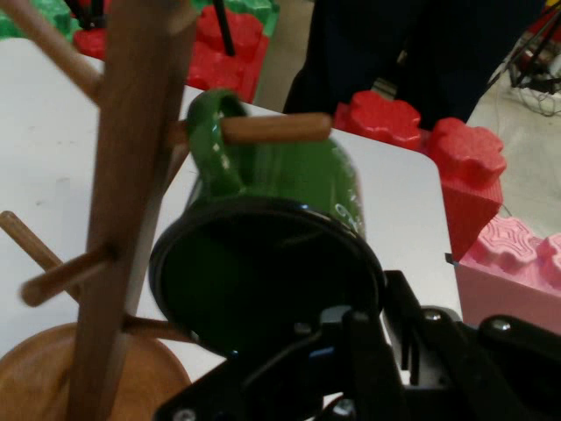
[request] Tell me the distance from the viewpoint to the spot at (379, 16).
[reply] 87.3 cm
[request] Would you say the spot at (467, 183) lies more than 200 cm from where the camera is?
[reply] nope
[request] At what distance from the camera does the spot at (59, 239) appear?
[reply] 49.5 cm
